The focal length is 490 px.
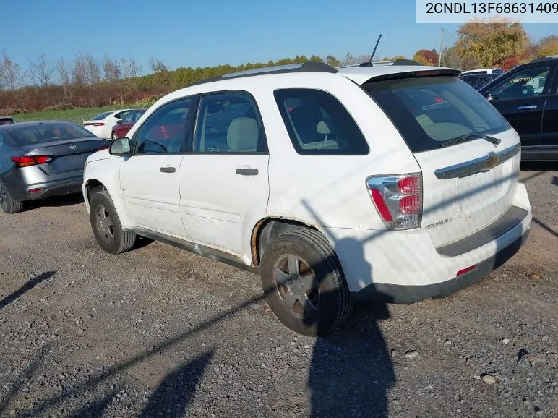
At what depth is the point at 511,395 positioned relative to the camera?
2.67 metres

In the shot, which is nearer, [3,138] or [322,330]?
[322,330]

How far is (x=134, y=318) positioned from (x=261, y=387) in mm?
1501

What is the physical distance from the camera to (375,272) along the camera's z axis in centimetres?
294

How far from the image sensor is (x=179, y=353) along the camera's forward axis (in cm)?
338

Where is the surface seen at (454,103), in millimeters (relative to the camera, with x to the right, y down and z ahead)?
(1253, -756, 3497)

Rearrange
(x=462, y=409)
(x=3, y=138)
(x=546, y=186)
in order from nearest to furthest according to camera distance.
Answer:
(x=462, y=409) < (x=546, y=186) < (x=3, y=138)

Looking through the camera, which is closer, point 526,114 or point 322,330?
point 322,330

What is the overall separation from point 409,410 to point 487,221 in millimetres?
1391

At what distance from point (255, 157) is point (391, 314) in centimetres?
155

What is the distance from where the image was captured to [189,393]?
2925mm

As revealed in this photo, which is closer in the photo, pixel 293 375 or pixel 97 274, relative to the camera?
pixel 293 375

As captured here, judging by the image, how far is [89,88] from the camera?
48.0 m

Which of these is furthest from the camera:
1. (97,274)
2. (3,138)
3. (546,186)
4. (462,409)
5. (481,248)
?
(3,138)

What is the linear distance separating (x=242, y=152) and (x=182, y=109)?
1047mm

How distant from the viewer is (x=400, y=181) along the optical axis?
2.78 meters

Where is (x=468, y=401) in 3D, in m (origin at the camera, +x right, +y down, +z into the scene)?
(1.03, 1.05, 2.65)

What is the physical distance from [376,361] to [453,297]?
1.07 metres

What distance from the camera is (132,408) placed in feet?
9.28

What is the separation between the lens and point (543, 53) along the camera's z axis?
44252 mm

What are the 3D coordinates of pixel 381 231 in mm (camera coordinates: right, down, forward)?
(598, 129, 2853)

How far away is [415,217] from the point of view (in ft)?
9.24

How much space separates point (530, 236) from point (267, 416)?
3.55 meters
